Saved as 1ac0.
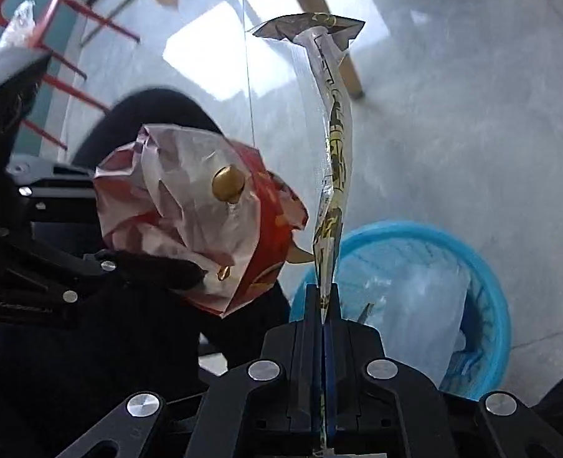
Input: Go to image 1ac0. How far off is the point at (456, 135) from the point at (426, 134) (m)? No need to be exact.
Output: 0.06
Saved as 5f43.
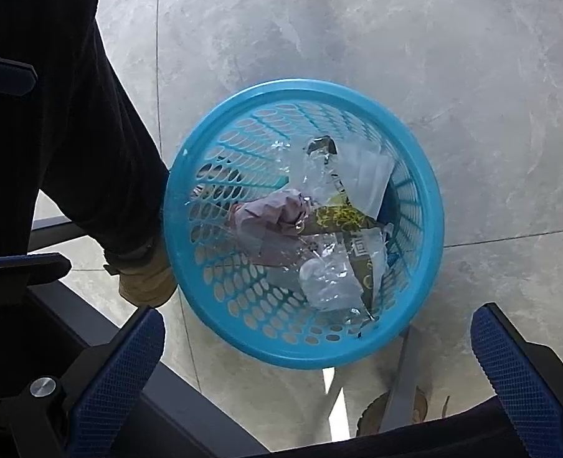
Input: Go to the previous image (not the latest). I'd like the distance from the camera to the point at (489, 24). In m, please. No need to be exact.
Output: 0.67
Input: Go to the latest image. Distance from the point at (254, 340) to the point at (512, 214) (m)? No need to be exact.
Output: 0.41
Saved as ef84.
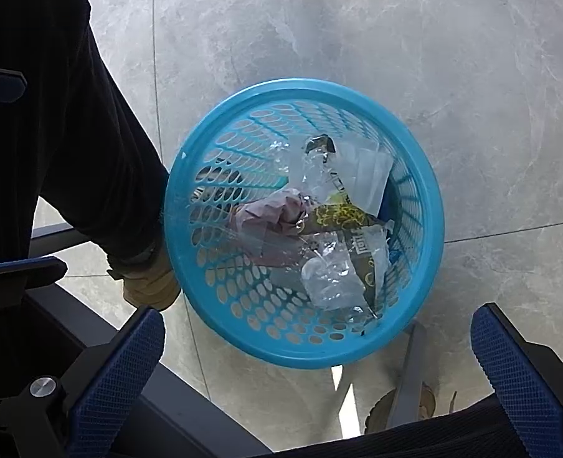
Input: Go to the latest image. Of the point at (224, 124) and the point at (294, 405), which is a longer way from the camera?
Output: point at (294, 405)
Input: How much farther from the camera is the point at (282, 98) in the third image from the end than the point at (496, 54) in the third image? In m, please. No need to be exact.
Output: 0.46
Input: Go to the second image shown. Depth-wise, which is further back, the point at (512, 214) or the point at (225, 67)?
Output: point at (225, 67)
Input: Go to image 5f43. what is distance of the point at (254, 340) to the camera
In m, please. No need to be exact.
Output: 0.38
